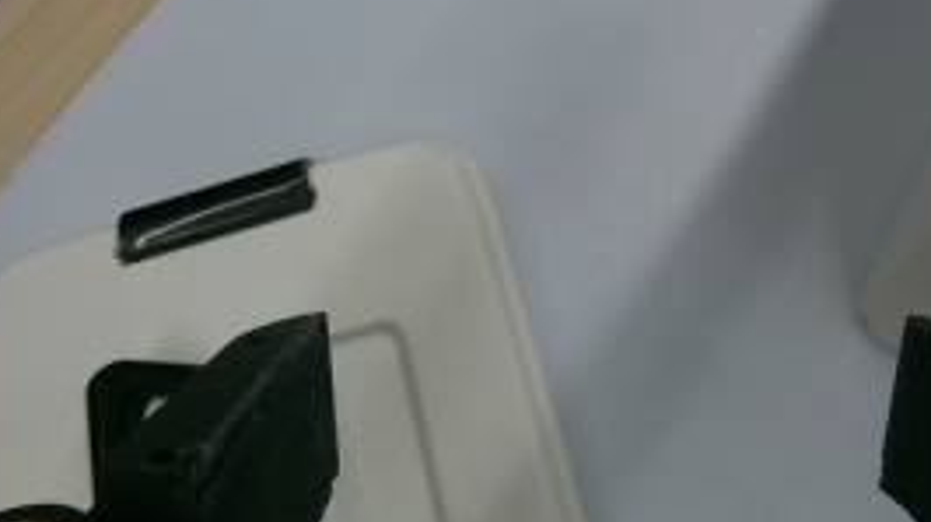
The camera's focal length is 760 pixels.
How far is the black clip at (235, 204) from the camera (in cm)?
26.2
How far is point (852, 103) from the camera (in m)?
0.277
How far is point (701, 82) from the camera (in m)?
0.284
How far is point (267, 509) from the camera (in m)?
0.079
